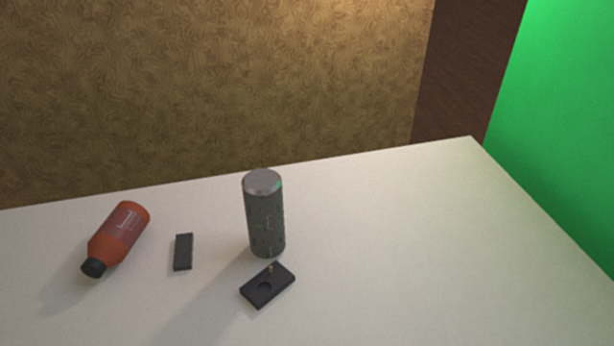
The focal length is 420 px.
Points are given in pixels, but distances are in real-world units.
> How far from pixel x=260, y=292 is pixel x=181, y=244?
14.9 cm
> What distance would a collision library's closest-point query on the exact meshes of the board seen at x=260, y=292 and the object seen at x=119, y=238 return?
17.3 cm
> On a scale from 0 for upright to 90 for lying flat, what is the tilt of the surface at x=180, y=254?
90°
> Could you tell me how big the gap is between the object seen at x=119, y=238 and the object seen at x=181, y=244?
4.8 cm
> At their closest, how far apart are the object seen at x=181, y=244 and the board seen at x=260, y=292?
8.3 cm
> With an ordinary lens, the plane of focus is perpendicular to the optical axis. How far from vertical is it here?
39°
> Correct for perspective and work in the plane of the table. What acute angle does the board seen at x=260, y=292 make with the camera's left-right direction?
45°
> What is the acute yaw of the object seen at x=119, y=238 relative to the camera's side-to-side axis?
79°
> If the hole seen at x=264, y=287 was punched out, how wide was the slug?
1.9 cm
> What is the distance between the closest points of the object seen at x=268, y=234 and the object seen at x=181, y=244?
8.5 cm
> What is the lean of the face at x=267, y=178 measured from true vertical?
90°
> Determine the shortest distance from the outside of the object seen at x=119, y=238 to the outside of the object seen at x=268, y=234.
16.2 cm
